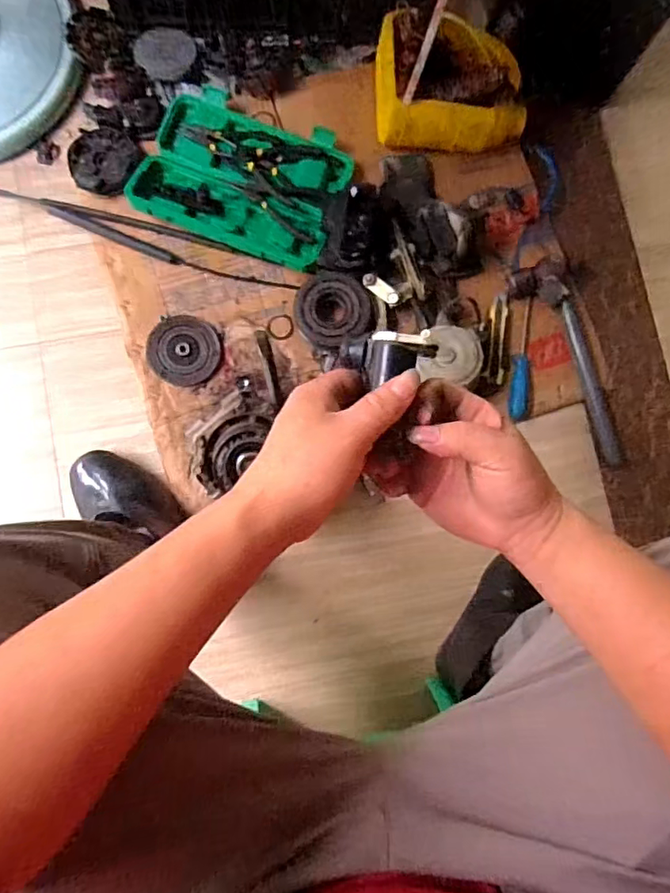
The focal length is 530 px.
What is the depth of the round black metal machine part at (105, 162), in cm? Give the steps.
Endpoints: (66, 155), (145, 155)
Actual size ~ 12.1 cm
Size in pixels = 145 - 66 = 79 px
Depth = focal length * actual size / size in pixels = 530 * 12.1 / 79 = 81.2 cm
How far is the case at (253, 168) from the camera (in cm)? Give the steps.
Endpoints: (130, 176), (322, 253)
Actual size ~ 31.9 cm
Size in pixels = sqrt((322 - 130)**2 + (253 - 176)**2) = 207 px
Depth = focal length * actual size / size in pixels = 530 * 31.9 / 207 = 81.7 cm
